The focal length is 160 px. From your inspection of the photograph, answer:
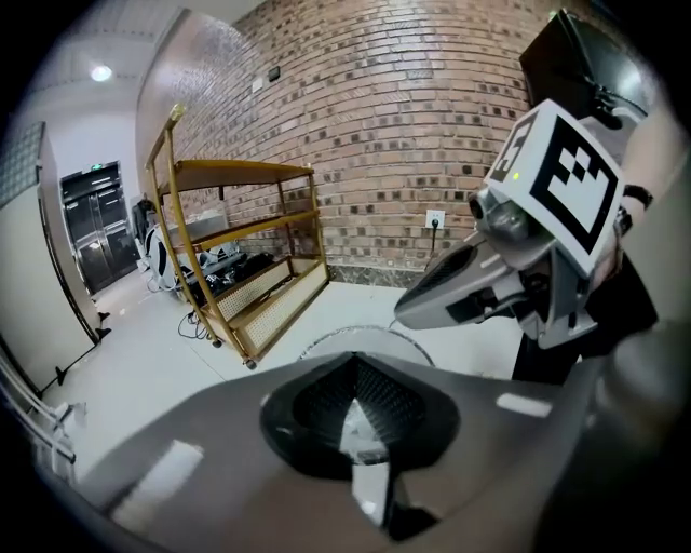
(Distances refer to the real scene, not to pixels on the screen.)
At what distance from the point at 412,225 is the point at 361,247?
0.996 ft

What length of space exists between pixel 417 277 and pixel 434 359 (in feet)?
1.512

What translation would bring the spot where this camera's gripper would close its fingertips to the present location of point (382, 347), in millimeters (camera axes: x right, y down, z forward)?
(58, 95, 199)

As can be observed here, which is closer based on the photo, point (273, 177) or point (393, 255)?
point (273, 177)

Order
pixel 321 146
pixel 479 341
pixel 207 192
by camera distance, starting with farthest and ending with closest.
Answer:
pixel 207 192 > pixel 321 146 > pixel 479 341

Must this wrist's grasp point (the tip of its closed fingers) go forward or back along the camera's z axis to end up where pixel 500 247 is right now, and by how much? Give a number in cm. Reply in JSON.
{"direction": "back", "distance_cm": 2.4}

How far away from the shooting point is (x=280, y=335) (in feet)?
2.120

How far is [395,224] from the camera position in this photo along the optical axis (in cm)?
78.7

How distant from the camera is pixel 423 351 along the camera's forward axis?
0.815ft

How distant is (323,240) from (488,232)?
0.921 meters

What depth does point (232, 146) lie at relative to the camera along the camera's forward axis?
2.841 ft

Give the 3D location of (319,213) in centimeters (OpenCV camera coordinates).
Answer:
(-17.1, -33.4, 86.7)

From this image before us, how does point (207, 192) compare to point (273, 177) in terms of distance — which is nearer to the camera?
point (273, 177)

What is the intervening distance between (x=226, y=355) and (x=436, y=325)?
76.9 centimetres

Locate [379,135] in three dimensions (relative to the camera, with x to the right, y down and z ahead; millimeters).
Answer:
(137, -640, 619)

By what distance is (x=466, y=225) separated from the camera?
666 mm

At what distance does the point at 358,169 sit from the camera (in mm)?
723

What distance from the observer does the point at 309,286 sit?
0.809 meters

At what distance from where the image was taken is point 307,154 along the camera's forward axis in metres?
0.763

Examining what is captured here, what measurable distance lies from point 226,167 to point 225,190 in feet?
3.433

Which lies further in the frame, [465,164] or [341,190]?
[341,190]

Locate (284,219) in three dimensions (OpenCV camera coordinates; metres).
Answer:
(-0.256, -0.211, 0.599)

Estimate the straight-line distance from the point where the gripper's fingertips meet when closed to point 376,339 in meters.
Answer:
0.222

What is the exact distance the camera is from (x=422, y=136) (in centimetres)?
56.2

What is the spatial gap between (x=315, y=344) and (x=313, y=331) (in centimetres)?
40.7

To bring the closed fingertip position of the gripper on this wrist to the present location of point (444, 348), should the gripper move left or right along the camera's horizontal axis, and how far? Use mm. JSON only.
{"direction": "right", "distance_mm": 337}

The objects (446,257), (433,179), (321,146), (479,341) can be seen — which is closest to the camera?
(446,257)
